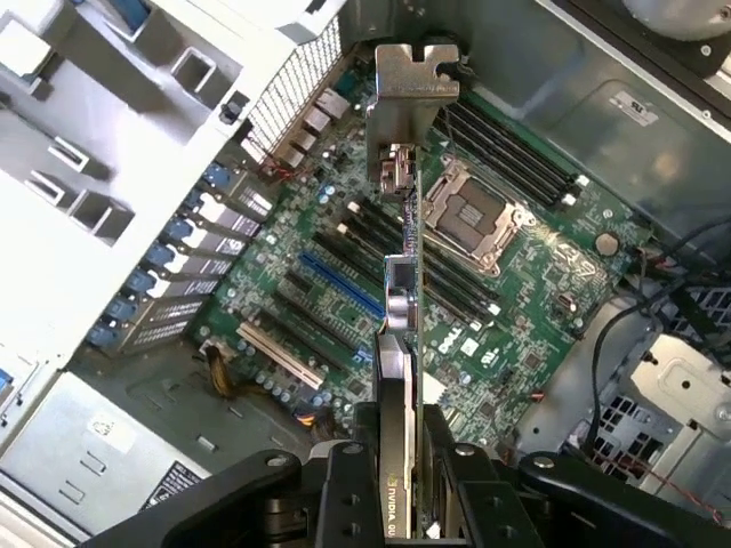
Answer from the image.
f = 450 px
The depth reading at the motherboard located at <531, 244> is 39.7 cm.
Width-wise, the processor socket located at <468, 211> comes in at 8.2 cm.
